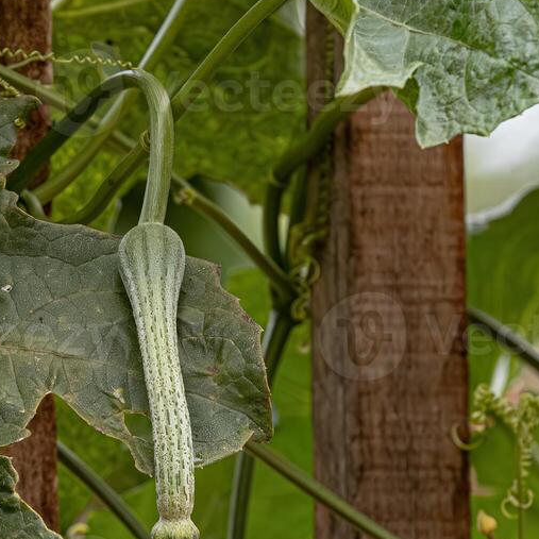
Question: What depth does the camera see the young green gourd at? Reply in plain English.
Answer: Looks like 78.5 cm.

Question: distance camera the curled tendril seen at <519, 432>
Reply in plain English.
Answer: About 106.4 cm from the camera.

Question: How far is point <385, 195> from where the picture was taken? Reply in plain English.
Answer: It's 108.1 cm away.

